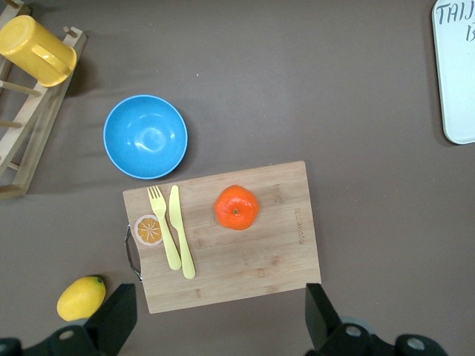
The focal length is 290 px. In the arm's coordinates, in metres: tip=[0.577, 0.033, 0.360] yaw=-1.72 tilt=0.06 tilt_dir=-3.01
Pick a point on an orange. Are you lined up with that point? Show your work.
Orange: at (236, 207)
Going straight down, the gripper lands at: (230, 193)
Error right in the picture ≈ 0.008 m
Error up in the picture ≈ -0.021 m
Picture right, in the arm's axes = (cos(yaw), sin(yaw)) = (cos(-1.72), sin(-1.72)) = (-0.149, -0.989)
Picture up, in the arm's axes = (-sin(yaw), cos(yaw)) = (0.989, -0.149)
Move = error right · picture right + error up · picture up = 0.008 · (-0.149, -0.989) + (-0.021) · (0.989, -0.149) = (-0.022, -0.005) m
New position = tip + move = (0.577, 0.033) + (-0.022, -0.005) = (0.555, 0.028) m
Length of the move = √((-0.022)² + (-0.005)²) = 0.023 m
Lined up (within 0.02 m)? 0.023 ≥ 0.02, so no
